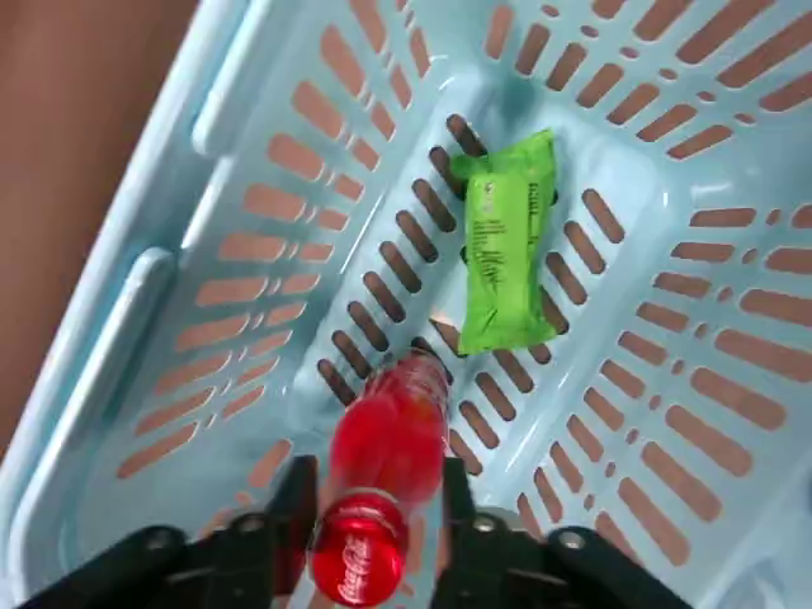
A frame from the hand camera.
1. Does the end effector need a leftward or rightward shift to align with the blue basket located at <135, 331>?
Confirmed: left.
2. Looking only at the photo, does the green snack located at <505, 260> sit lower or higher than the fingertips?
In the photo, the green snack located at <505, 260> appears higher than the fingertips.
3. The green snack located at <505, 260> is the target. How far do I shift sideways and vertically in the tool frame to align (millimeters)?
The alignment correction needed for the green snack located at <505, 260> in the tool frame is 61 millimeters right and 66 millimeters up.
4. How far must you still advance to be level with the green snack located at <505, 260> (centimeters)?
Approx. 12 centimeters.
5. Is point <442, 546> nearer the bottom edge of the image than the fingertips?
Yes.
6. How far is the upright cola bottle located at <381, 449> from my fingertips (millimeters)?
12 millimeters in a straight line.
